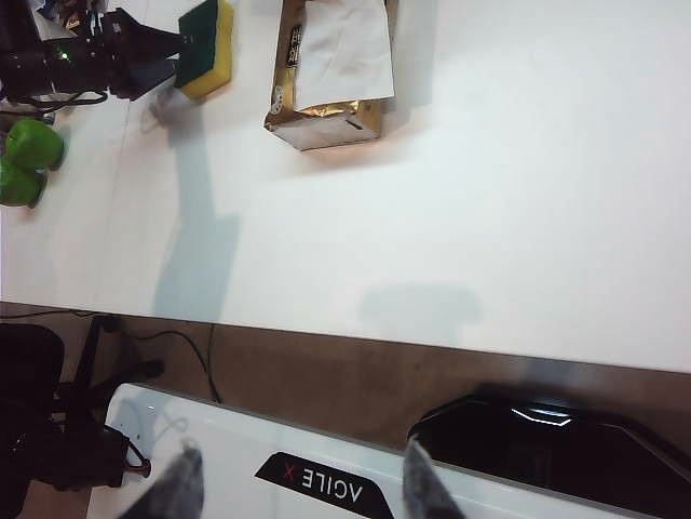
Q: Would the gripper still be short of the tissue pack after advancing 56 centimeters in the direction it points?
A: No.
